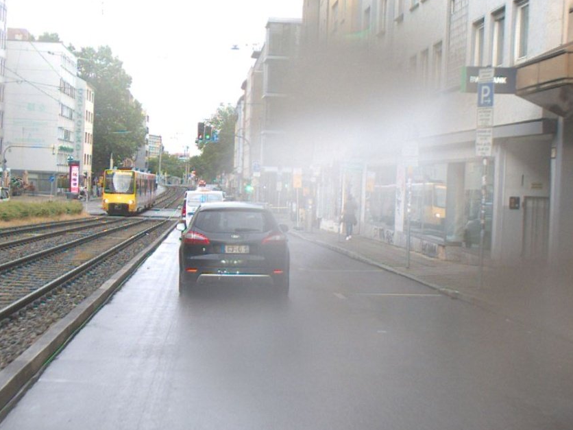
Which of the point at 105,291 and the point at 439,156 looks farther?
the point at 439,156

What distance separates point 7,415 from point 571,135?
15010 mm

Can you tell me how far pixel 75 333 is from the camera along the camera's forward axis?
12399mm

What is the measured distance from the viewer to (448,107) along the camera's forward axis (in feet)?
95.5

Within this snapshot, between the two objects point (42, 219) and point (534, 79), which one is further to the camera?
point (42, 219)

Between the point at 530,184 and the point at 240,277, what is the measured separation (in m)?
9.85

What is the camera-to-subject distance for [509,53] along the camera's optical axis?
2345cm

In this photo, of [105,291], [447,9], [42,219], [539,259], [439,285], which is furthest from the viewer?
[42,219]

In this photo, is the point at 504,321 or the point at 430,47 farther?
the point at 430,47

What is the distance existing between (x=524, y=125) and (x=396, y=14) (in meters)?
18.1

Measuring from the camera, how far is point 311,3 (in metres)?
72.1

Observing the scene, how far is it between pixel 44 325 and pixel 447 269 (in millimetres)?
13606

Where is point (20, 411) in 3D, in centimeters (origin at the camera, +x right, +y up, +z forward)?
(-189, -133, 781)

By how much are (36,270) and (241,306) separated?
26.4 feet

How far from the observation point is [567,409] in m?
8.46

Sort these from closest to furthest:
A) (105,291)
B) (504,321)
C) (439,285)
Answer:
(504,321) < (105,291) < (439,285)

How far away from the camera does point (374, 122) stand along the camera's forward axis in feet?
142

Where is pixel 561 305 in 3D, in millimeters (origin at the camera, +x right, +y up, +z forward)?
(3883, -1220, 15869)

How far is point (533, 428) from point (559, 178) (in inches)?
546

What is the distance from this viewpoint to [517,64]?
23.2 metres

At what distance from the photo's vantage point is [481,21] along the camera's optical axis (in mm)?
26293

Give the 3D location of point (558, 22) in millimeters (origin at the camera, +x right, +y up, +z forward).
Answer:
(5074, 3438, 20870)

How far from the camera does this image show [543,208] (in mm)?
24509
